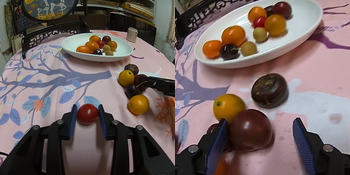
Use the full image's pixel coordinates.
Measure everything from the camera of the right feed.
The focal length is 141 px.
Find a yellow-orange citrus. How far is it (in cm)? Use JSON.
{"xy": [229, 107], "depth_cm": 13.6}
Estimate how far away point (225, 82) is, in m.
0.208
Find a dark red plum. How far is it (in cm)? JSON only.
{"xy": [250, 129], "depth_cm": 11.0}
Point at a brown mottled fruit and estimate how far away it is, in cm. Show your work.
Position in the image: (270, 90)
Edges: (252, 99), (287, 83)
Apparent size = √((287 - 252)² + (99 - 83)²) = 38 px
Actual size ≈ 4.0 cm
Depth = focal length × actual size / apparent size = 141 × 4.0 / 38 = 14.8 cm
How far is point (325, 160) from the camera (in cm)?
6.9
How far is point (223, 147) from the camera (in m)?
0.105
